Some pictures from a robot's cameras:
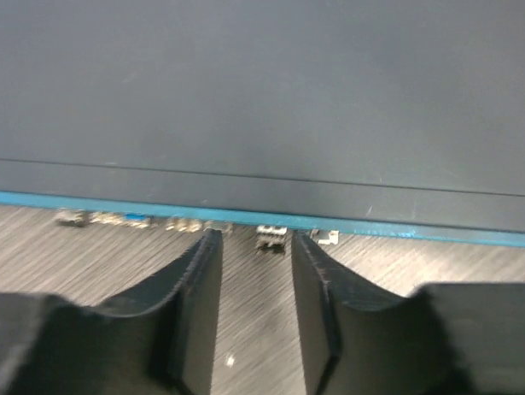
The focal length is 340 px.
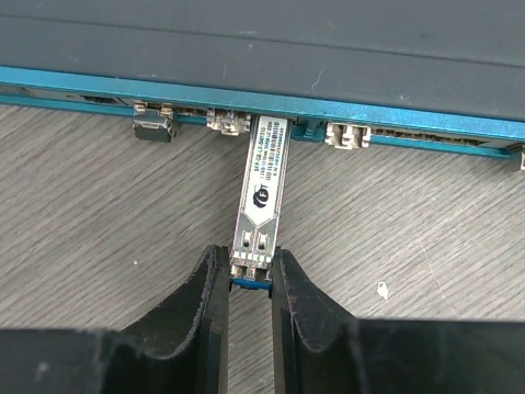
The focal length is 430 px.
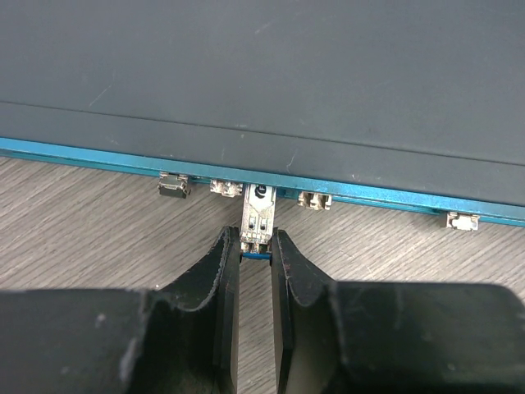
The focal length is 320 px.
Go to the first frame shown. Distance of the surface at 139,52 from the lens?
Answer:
16.5 cm
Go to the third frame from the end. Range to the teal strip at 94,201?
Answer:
15.4 cm
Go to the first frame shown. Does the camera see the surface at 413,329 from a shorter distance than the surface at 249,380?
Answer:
yes
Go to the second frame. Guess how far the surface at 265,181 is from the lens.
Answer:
13.6 cm
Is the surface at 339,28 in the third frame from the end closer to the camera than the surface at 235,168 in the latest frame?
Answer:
no
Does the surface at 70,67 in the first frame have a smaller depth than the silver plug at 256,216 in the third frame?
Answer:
no
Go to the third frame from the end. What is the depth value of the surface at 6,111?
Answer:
16.5 cm
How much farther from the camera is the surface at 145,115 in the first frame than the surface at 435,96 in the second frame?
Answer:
3.3 cm
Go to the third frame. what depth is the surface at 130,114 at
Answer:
13.4 cm
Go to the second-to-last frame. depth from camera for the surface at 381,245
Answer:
16.5 cm
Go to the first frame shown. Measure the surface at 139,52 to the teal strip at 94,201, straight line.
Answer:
7.6 cm
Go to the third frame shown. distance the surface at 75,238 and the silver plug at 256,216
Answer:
10.6 cm
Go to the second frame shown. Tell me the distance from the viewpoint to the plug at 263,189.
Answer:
13.6 cm
